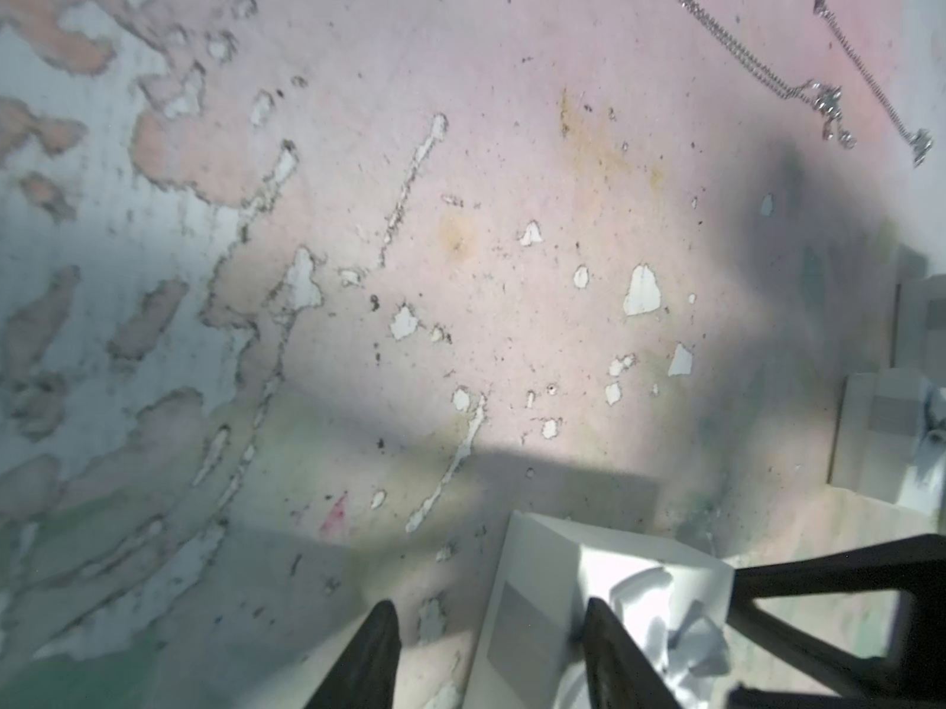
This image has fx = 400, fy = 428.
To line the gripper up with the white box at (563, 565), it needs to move 1.8 centimeters to the right.
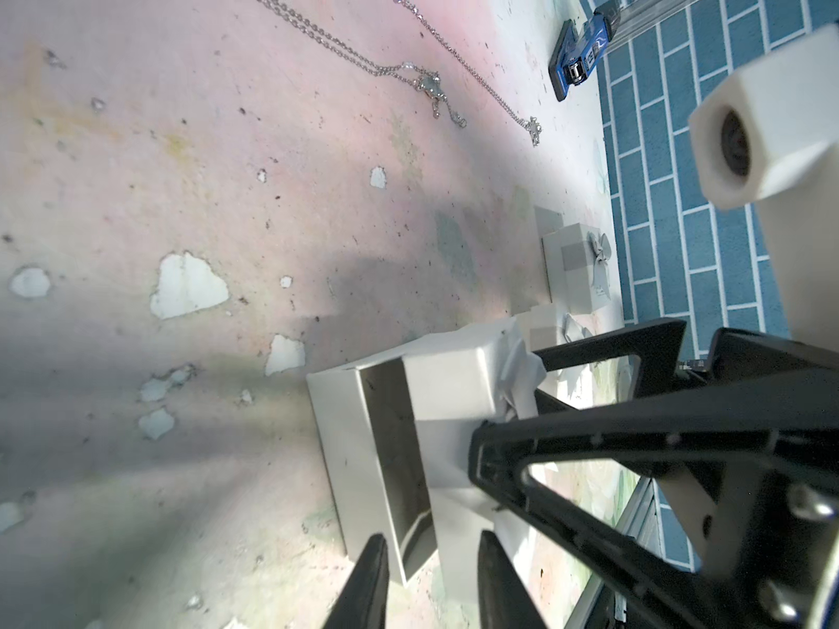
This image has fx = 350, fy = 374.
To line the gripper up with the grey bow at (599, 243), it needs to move 15.6 centimeters to the right.
